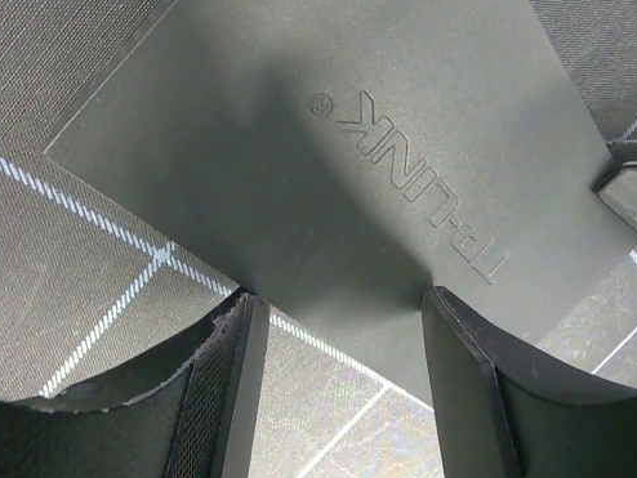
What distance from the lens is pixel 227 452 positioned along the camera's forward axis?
100mm

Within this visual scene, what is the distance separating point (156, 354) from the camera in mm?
96

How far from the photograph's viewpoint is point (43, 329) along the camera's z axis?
0.473ft

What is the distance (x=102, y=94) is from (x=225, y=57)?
2.7 cm

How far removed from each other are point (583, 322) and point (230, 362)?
0.599ft

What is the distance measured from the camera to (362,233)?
141 millimetres

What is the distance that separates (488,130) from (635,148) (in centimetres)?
5.9

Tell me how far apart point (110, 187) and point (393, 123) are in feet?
0.231

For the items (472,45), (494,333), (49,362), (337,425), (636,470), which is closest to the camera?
(636,470)

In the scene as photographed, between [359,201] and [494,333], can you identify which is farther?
[359,201]

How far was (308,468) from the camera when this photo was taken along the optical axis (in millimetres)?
205

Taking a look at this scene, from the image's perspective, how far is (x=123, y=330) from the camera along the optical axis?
0.152m

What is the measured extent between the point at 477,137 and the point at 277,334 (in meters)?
0.089

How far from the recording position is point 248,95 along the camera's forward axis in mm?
118

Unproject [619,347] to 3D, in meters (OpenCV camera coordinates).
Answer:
(0.149, 0.054, 0.239)

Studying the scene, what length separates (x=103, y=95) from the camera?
0.367ft

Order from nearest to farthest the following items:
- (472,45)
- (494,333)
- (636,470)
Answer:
(636,470) → (494,333) → (472,45)

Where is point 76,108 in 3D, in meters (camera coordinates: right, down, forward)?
(-0.053, -0.029, 0.114)

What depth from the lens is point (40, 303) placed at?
141 mm

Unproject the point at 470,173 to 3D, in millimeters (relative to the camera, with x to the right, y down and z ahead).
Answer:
(43, -19, 141)

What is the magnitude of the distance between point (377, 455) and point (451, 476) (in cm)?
11.5

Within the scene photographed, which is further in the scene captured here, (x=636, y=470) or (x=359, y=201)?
(x=359, y=201)

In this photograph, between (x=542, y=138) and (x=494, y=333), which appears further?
(x=542, y=138)
